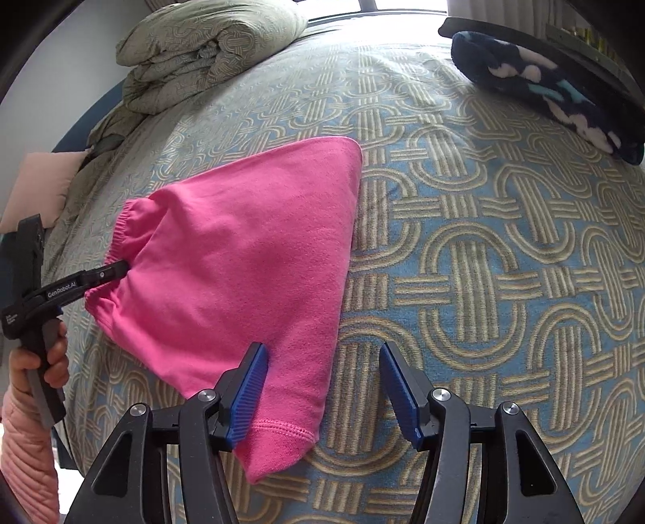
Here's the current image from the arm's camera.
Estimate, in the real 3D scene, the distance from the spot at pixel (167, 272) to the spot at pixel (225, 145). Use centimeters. Approximately 18.4 cm.
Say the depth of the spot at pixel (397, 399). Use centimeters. Roughly 8.7 cm.
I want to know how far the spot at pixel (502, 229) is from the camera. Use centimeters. About 12.8 cm from the camera.
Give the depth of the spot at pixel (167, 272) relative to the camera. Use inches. Its depth is about 6.3 in.
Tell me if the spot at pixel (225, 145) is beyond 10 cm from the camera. yes
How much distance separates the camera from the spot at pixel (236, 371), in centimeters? That's 9.3 cm.
